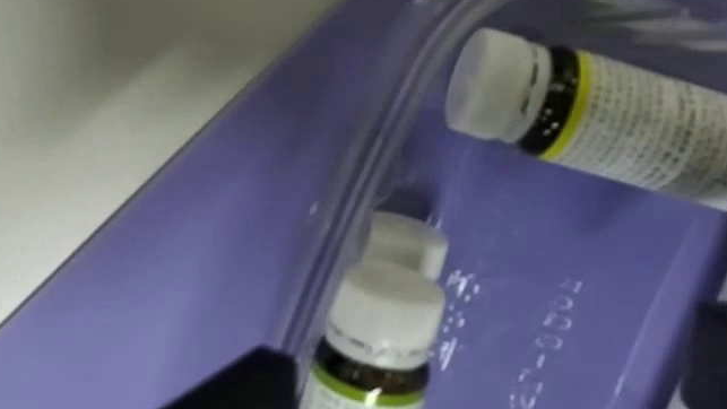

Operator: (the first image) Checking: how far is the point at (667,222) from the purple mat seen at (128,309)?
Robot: 13 cm
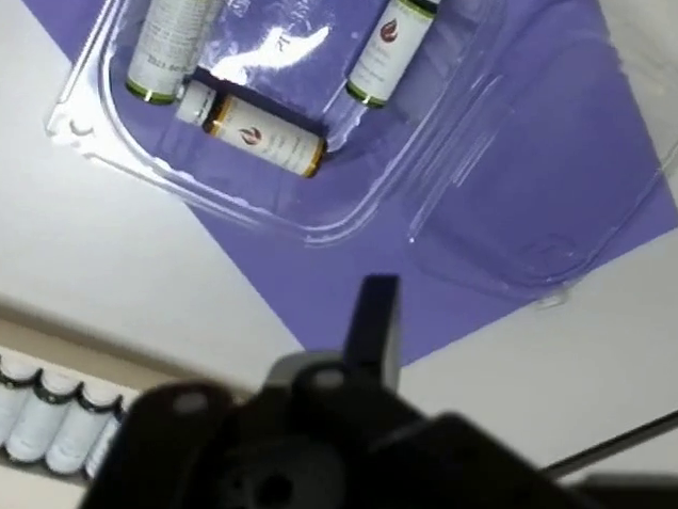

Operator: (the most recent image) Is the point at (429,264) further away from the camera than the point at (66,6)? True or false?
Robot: True
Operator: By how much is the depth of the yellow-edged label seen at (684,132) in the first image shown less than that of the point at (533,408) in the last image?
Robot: 39 cm
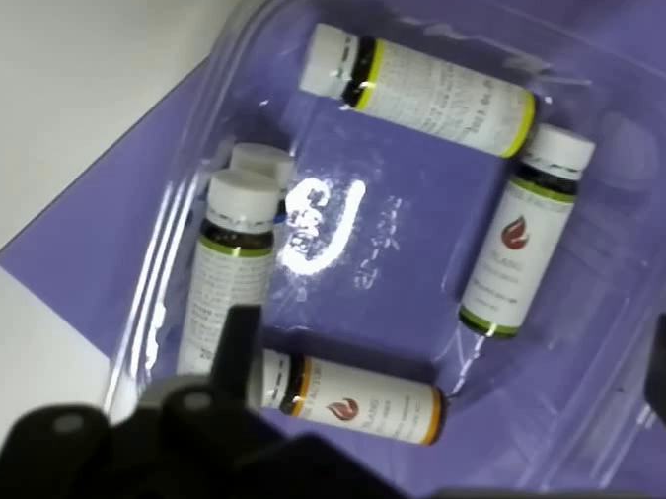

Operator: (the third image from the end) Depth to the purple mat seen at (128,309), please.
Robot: 20 cm
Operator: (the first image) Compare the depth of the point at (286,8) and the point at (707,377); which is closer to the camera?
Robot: The point at (707,377)
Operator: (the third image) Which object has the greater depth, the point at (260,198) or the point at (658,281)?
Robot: The point at (658,281)
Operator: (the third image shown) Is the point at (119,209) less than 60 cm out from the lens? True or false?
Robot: True
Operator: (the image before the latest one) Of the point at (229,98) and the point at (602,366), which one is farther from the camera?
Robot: The point at (602,366)
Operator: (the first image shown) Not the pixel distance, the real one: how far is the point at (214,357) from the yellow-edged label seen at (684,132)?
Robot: 12 cm
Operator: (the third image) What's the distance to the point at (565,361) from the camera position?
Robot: 30 cm
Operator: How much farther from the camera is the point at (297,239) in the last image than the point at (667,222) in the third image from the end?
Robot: 6 cm
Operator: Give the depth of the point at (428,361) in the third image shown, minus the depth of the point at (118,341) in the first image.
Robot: 10 cm
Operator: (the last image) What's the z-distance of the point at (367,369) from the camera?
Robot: 29 cm
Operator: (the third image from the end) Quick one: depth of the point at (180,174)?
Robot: 19 cm
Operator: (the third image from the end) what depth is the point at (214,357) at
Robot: 20 cm
